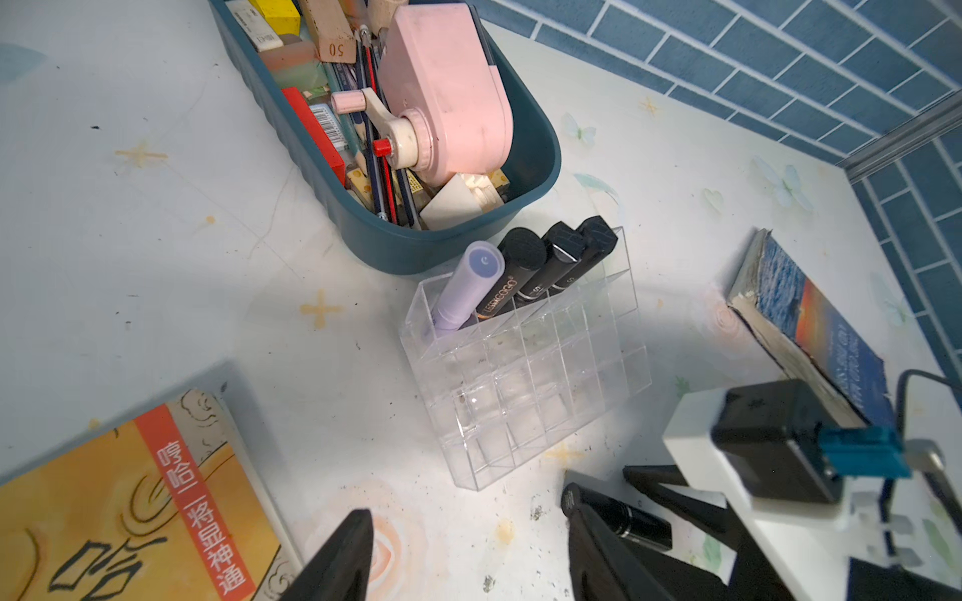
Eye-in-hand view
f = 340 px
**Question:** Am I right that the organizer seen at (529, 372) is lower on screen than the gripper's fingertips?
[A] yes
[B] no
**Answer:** [B]

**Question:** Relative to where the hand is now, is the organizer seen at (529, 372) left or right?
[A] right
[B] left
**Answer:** [A]

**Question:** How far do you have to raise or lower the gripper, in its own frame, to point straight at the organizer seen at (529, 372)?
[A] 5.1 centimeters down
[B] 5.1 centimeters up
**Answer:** [A]

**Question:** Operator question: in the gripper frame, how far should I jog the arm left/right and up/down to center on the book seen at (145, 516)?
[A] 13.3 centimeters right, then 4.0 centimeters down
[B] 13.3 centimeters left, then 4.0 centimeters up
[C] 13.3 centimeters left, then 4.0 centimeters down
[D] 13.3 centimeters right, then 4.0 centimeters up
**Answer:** [C]

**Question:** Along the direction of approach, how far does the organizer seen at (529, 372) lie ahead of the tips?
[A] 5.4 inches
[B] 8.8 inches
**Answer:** [A]

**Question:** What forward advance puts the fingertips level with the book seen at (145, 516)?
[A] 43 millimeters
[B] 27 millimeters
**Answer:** [B]

